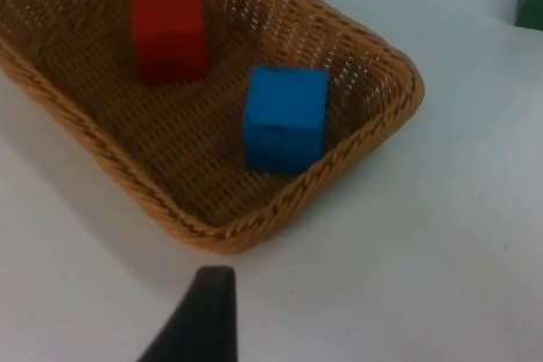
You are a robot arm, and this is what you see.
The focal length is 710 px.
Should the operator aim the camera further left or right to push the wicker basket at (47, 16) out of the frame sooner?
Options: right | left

right

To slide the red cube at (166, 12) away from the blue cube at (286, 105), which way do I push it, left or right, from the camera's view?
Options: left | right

left

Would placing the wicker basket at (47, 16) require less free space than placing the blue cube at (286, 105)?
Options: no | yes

no

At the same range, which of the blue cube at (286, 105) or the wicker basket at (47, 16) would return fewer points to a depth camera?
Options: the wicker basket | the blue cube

the blue cube

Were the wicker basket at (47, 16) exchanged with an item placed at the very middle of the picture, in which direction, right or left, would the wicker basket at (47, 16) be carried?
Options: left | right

right

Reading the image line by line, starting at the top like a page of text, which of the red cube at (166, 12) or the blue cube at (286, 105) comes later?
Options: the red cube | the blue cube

the blue cube

